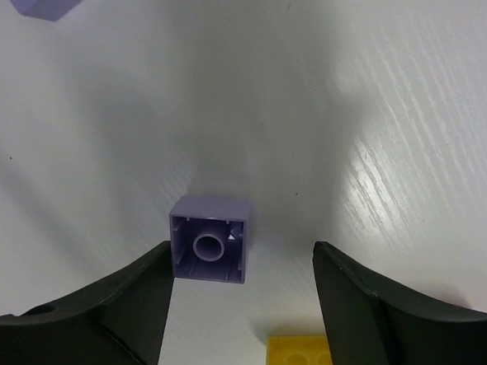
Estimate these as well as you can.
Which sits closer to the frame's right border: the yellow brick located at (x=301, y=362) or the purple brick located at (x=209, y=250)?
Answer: The yellow brick.
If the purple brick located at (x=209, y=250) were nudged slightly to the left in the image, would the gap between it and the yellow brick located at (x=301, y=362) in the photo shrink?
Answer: No.
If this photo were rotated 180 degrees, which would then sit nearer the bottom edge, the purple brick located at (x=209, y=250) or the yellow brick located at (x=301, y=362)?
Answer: The purple brick.
